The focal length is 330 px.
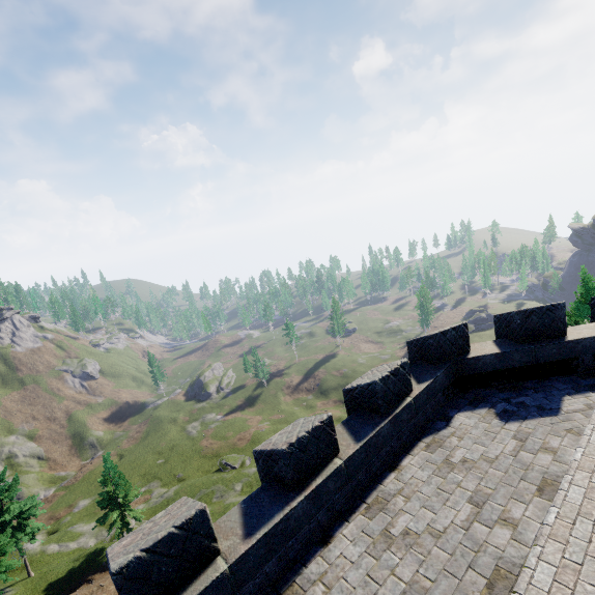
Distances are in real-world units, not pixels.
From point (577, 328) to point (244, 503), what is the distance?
10.6m

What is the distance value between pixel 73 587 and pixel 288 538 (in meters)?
40.7

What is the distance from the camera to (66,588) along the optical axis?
30599 mm

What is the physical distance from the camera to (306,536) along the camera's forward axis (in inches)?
229

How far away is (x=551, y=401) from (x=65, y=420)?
3548 inches

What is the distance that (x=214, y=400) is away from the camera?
77.6 meters

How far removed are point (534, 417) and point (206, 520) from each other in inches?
311

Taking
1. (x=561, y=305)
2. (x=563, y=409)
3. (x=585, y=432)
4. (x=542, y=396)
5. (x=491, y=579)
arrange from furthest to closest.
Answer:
(x=561, y=305), (x=542, y=396), (x=563, y=409), (x=585, y=432), (x=491, y=579)

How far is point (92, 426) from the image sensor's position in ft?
238

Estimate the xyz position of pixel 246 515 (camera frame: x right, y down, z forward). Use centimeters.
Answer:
(-90, 386, 566)

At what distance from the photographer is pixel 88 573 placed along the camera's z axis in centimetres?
3174

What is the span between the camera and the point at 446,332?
31.4 ft

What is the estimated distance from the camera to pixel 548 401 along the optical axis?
8.54m

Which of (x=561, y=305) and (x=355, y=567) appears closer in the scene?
(x=355, y=567)

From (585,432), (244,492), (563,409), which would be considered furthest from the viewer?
(244,492)

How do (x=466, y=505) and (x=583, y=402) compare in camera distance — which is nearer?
(x=466, y=505)

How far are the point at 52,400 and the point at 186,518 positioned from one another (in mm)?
92486

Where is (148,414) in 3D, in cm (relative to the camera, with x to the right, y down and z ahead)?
(-3523, 2795, 7719)

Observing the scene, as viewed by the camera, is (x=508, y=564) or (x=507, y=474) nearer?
(x=508, y=564)

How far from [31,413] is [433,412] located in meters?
91.3

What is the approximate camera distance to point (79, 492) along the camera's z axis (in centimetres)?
5305

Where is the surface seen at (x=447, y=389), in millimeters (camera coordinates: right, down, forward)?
(4290, 2673, 9411)

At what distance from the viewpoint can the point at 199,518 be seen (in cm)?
480
